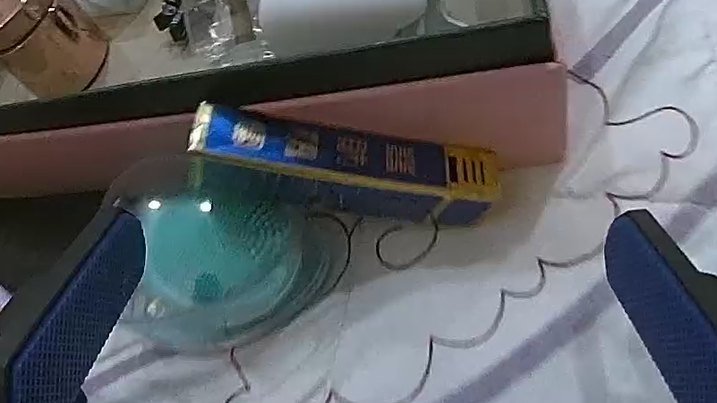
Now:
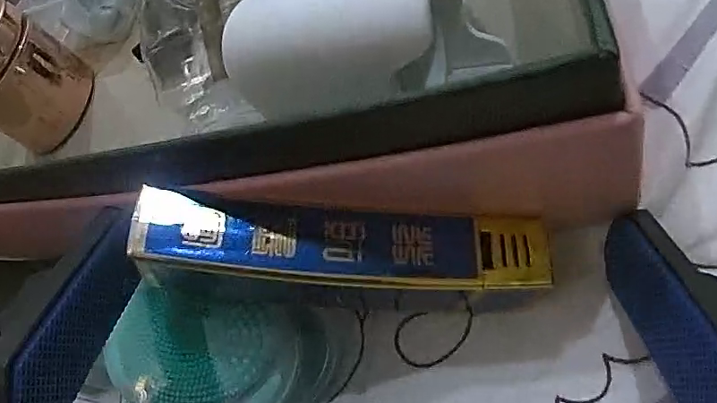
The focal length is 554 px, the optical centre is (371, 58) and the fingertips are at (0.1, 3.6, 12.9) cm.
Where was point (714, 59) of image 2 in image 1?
[631, 50]
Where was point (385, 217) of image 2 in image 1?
[381, 138]
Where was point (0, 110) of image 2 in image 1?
[21, 61]
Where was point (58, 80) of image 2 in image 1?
[77, 39]
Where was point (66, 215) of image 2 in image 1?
[96, 143]
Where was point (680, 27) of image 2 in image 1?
[606, 27]
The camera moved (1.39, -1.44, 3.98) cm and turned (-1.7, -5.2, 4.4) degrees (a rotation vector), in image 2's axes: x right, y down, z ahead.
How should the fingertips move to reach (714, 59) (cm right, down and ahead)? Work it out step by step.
Same point in image 1: (631, 50)
Lens distortion: too large to triangulate
Depth ≈ 11.6 cm
Right of the camera ≈ 8.3 cm
Down from the camera ≈ 0.0 cm
From the fingertips = (right, down, depth) - fingertips = (8.3, 0.0, 11.6) - (0.1, 3.6, 12.9) = (8.2, -3.6, -1.3) cm
Between the fingers? no
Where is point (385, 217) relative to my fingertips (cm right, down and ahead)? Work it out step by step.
Same point in image 1: (381, 138)
Lens distortion: small
With the camera's turn undone = (381, 138) rotated by (1.7, 5.2, -4.4) degrees = (437, 119)
Parallax in y = 119 - 217 = -98 px
Pixels from centre = 119 - 58 = 61 px
Depth = (focal length · move down - pixels from centre · move ahead) / parallax = (554 · (-1.44) - 61 · 3.98) / (-98) = (-797.76 - 242.78) / (-98) = -1040.54 / (-98) = 10.6 cm
Right of the camera = (x - centre x) · depth / focal length = (385 - 371) · 10.6 / 554 = 0.3 cm
Down from the camera = (y - centre y) · depth / focal length = (217 - 58) · 10.6 / 554 = 3.0 cm
From the fingertips = (right, down, depth) - fingertips = (0.3, 3.0, 10.6) - (0.1, 3.6, 12.9) = (0.2, -0.6, -2.3) cm
Between the fingers? maybe
